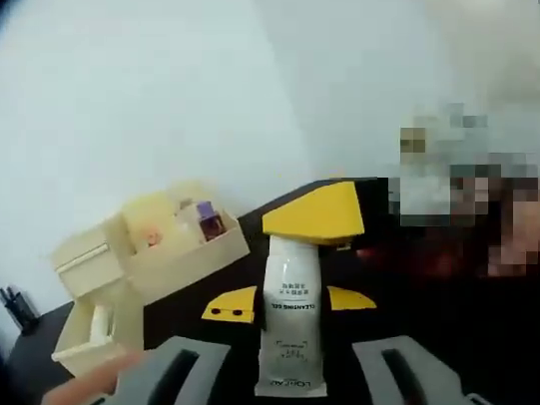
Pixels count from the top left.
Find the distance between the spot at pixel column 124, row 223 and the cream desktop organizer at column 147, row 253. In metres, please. Somewhere around 0.096 m.
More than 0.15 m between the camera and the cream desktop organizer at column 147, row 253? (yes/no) yes
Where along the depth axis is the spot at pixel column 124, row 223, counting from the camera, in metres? Maybe 0.361 m.
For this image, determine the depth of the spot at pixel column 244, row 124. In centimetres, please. Roughly 57.9 cm.
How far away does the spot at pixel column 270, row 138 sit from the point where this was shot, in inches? Approximately 24.7 in.
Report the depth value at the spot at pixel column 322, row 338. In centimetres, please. Close to 8.7 cm.
